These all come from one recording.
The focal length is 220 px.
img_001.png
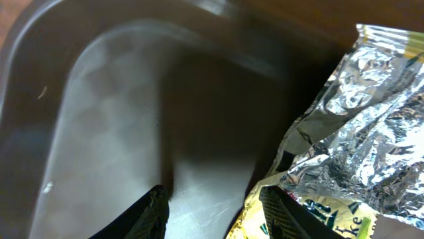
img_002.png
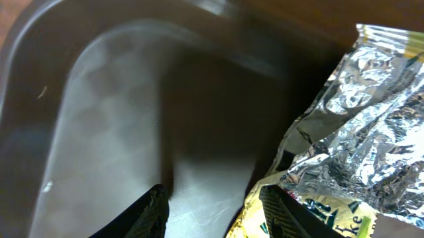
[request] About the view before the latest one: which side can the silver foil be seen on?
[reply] right
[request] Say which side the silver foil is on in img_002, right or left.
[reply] right
